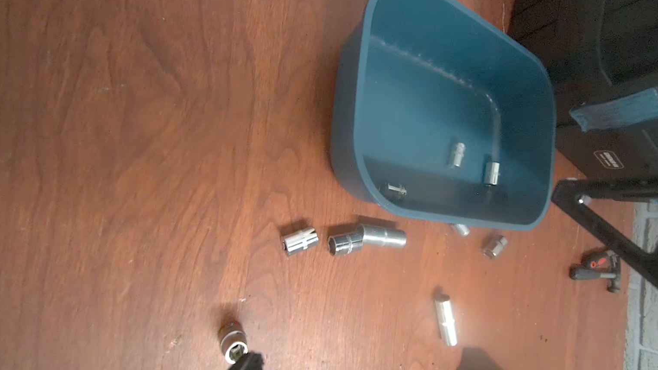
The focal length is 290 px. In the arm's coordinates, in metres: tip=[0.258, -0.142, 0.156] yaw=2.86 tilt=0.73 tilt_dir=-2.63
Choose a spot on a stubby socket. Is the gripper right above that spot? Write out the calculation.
Stubby socket: at (232, 343)
Where the gripper would land: (262, 266)
Error right in the picture ~ -0.023 m
Error up in the picture ~ -0.038 m
Picture right, in the arm's axes = (cos(yaw), sin(yaw)) = (cos(2.86), sin(2.86)) = (-0.961, 0.278)
Picture up, in the arm's axes = (-sin(yaw), cos(yaw)) = (-0.278, -0.961)
Move = error right * picture right + error up * picture up = -0.023 * (-0.961, 0.278) + (-0.038) * (-0.278, -0.961) = (0.033, 0.030) m
Goal = tip + move = (0.258, -0.142) + (0.033, 0.030) = (0.291, -0.112) m
Distance to move = sqrt(0.033**2 + 0.030**2) = 0.045 m
Lined up (within 0.02 m)? 0.045 >= 0.02, so no
